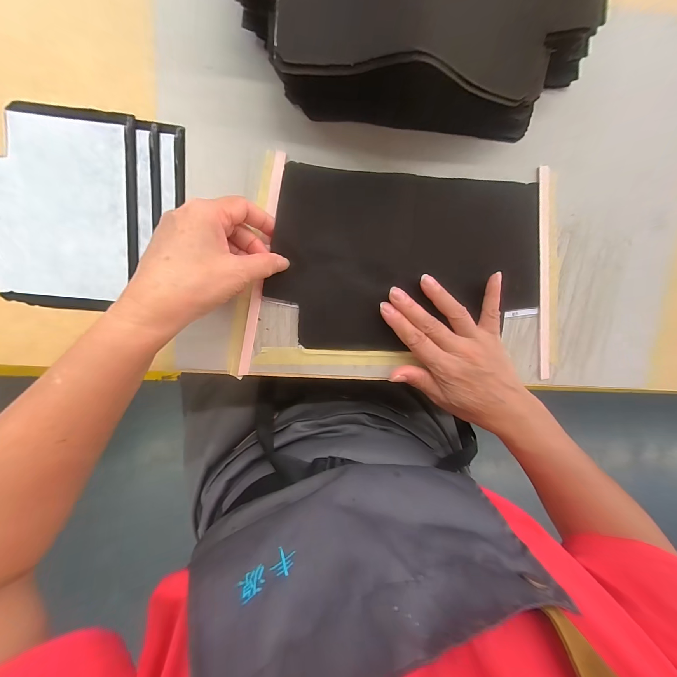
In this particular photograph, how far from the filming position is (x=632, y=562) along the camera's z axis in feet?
0.797

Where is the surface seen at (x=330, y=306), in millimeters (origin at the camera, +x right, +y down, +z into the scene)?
(-8, -32, 299)

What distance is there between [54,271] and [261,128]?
0.233 metres

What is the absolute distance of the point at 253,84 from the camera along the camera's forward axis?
0.263 meters

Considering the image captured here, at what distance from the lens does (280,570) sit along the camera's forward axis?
187 millimetres

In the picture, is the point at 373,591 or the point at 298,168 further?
the point at 298,168

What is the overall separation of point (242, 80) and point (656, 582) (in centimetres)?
54.3

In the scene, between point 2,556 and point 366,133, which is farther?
point 366,133

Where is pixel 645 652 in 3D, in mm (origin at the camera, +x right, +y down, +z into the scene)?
(181, 185, 172)

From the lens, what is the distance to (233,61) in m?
0.258

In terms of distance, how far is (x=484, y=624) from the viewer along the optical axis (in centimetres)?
15.2

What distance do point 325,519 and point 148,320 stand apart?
183 mm

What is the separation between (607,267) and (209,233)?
0.393 meters

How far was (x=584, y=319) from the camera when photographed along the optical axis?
316mm

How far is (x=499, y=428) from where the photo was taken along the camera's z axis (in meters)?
0.280

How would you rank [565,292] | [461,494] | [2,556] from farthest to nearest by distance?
[565,292]
[461,494]
[2,556]

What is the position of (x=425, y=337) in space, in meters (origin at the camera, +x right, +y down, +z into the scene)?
(0.085, -0.001, 0.284)

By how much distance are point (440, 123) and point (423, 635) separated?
0.386 metres

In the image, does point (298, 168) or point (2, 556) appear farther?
point (298, 168)

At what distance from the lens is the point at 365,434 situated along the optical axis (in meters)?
0.351

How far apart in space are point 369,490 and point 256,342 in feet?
0.567

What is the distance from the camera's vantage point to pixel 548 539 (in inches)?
9.71

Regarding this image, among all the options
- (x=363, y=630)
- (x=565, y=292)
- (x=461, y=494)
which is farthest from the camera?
(x=565, y=292)
